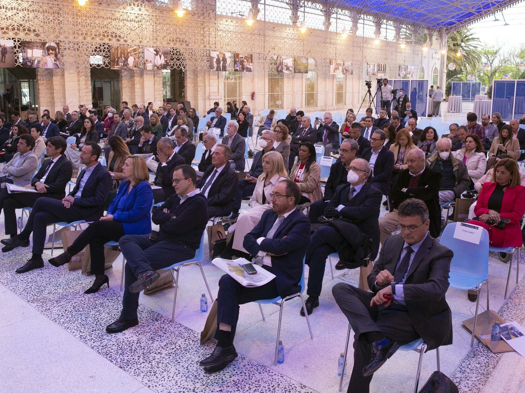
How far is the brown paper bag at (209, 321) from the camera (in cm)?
332.2
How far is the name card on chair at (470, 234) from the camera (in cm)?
352.0
